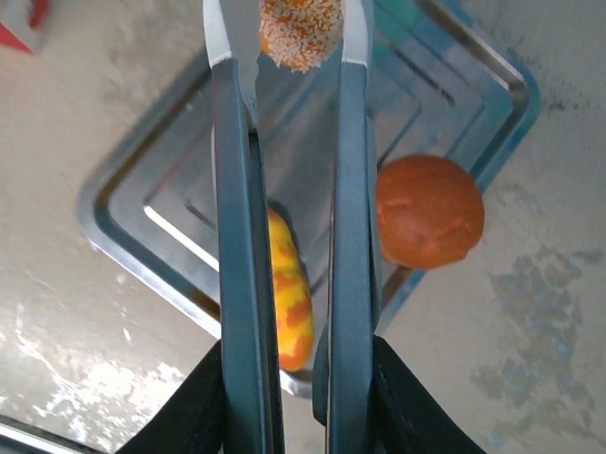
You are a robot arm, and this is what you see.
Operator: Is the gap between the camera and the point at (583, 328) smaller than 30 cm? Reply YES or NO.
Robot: NO
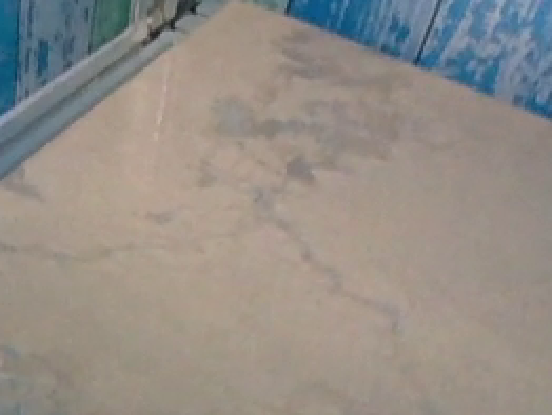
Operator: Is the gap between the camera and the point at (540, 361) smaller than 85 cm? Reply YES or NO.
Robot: YES
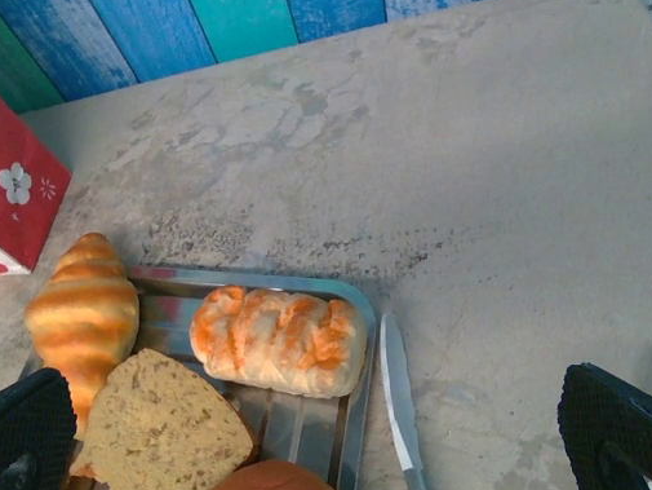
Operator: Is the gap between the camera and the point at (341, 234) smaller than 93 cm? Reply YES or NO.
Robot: YES
